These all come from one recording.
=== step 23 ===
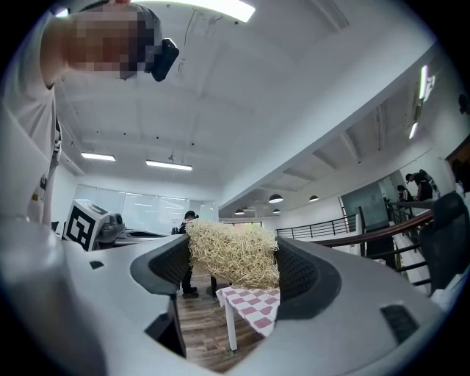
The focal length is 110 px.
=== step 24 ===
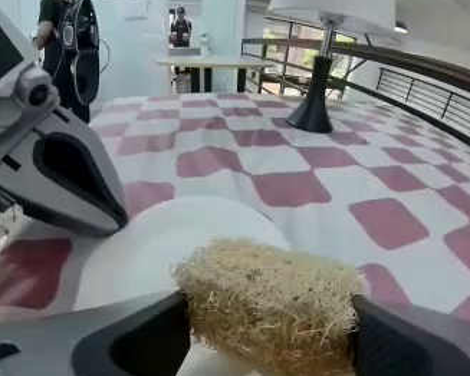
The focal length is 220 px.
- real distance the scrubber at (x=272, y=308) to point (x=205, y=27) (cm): 440
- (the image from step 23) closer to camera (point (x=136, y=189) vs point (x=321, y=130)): point (x=321, y=130)
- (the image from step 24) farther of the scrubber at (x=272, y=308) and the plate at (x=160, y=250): plate
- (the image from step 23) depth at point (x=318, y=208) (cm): 571
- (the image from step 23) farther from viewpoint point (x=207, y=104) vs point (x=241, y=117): point (x=241, y=117)
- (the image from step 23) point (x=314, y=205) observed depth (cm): 597
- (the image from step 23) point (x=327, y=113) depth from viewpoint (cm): 99
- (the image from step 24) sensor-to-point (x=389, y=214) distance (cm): 21
